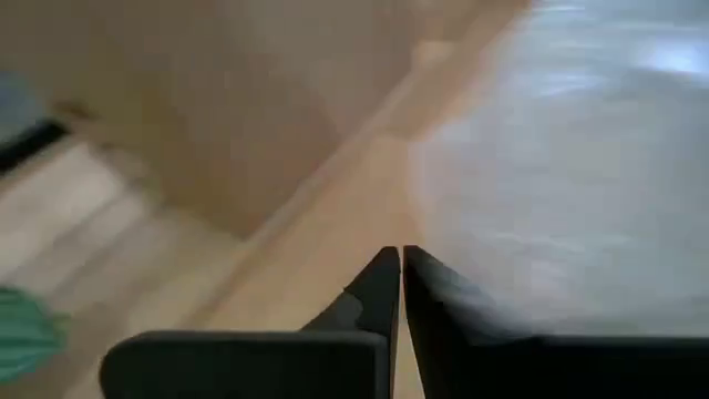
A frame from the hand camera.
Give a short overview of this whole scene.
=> This is a blurry, tilted view over a pale tan surface, with a black gripper at the bottom. Translucent, shiny plastic material fills much of the right side, and a brownish-beige panel stands at the upper left. Part of a green striped item shows at the left edge.
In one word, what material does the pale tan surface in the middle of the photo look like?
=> Wood
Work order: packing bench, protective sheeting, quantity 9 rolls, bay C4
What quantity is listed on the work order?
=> 9 rolls
Which sits in front relative to the camera, the spot at pixel <505, 221> or the spot at pixel <357, 142>?
=> The spot at pixel <505, 221>.
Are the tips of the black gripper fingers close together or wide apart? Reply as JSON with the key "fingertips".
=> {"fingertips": "close together"}
